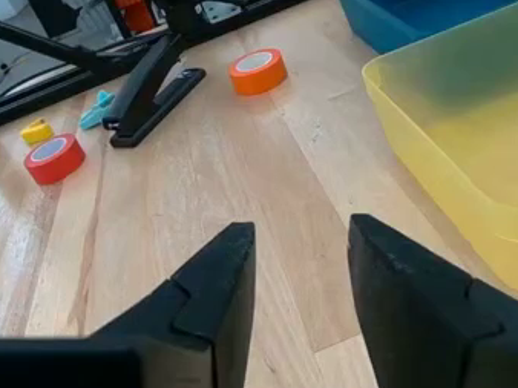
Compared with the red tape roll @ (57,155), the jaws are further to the right in the image.
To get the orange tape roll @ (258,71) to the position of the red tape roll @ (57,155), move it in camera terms 19.1 cm left, 8.0 cm down and 0.4 cm back.
